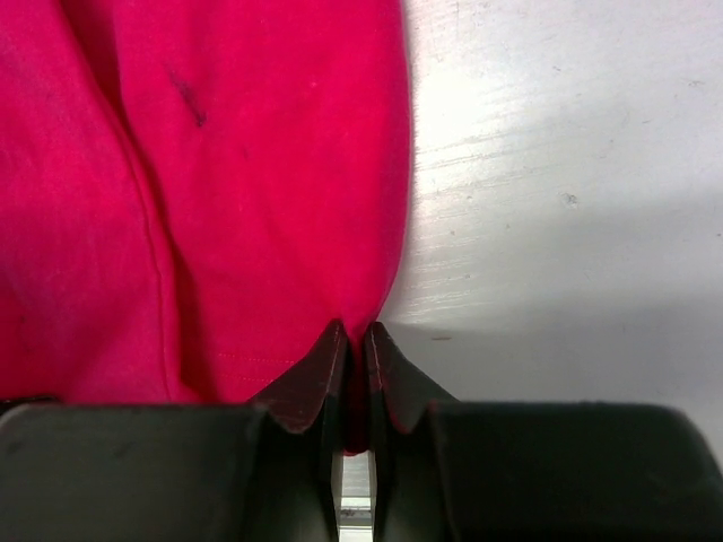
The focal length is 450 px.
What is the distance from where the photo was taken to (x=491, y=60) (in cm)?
12.7

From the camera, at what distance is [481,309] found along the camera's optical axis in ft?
0.448

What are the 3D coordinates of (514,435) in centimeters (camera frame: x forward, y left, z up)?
(3.1, -1.1, -1.2)

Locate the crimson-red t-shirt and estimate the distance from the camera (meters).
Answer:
(226, 182), 0.152 meters

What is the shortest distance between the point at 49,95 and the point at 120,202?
47 millimetres

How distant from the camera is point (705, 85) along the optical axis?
0.113m

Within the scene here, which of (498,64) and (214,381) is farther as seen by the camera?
(214,381)

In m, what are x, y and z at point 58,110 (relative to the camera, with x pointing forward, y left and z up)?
(0.164, 0.112, 0.059)

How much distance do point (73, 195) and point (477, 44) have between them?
0.157 metres

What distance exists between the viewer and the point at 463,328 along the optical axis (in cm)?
13.9

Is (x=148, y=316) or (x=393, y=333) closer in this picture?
(x=393, y=333)

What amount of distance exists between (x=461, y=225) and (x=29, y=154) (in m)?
0.168

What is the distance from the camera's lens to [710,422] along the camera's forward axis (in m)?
0.123

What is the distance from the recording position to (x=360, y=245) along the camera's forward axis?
0.141m

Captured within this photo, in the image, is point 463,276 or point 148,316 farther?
point 148,316

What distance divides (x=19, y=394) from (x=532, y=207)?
0.224 m

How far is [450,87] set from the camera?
131 millimetres

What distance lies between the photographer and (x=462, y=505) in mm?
28
